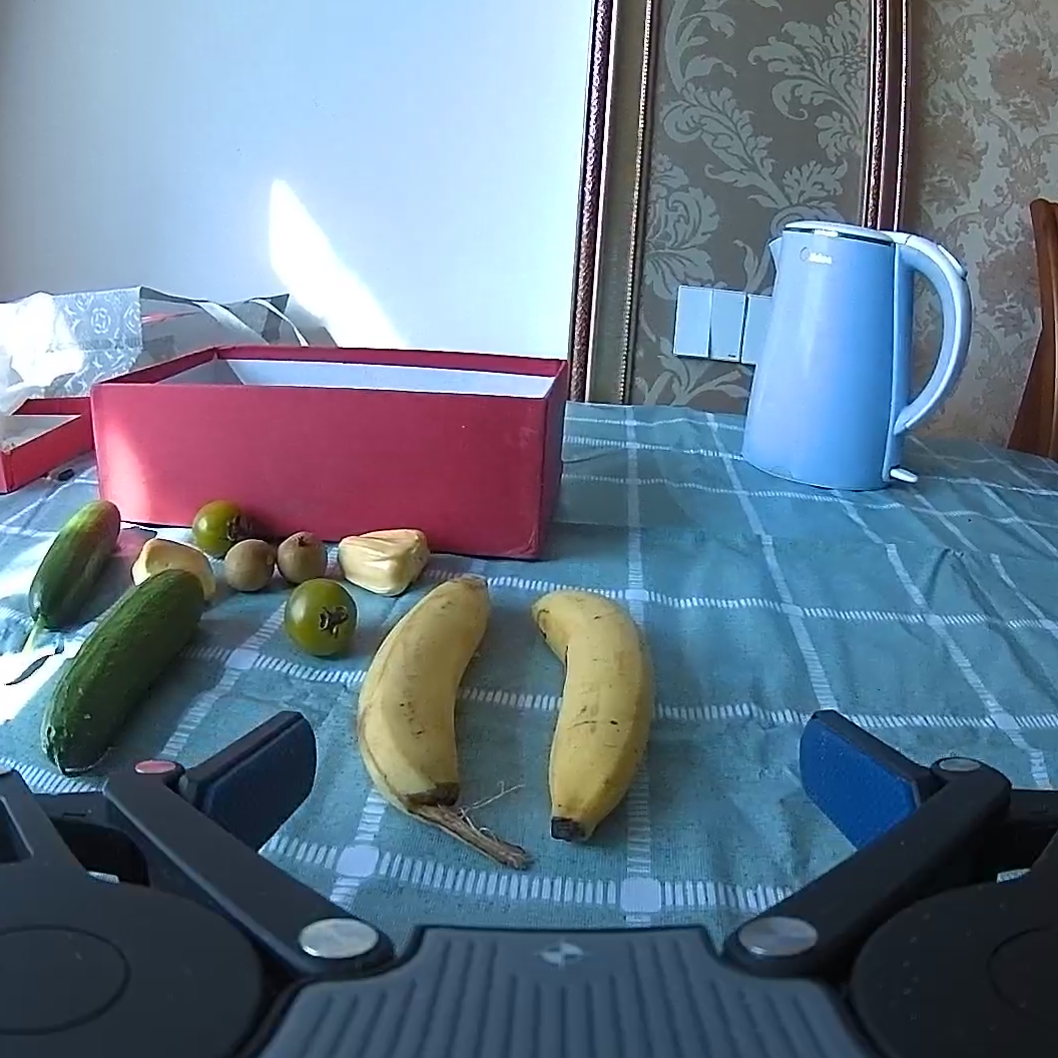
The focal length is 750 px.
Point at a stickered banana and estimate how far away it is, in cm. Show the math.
Pixel: (608, 696)
Edges: (558, 716), (652, 708)
Apparent size = sqrt((652 - 558)^2 + (716 - 708)^2) = 94 px
Real size ≈ 3.5 cm
Distance = focal length * real size / apparent size = 750 * 3.5 / 94 = 27.9 cm
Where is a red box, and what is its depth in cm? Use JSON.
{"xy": [447, 448], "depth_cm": 41.6}
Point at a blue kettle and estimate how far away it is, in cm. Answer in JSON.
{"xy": [831, 412], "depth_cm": 61.5}
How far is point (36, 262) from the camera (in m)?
1.003
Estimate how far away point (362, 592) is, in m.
0.392
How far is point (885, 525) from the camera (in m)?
0.546
